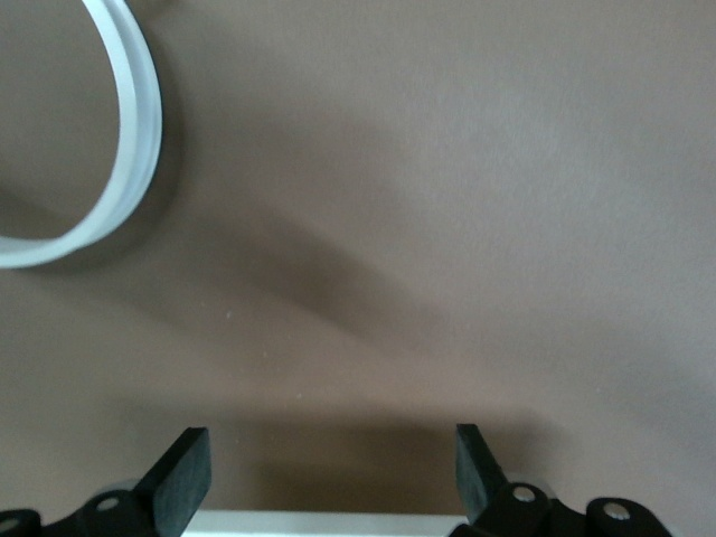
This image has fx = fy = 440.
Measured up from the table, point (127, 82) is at 2 cm.
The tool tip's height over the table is 8 cm.
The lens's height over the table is 22 cm.
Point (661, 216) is 0 cm above the table.
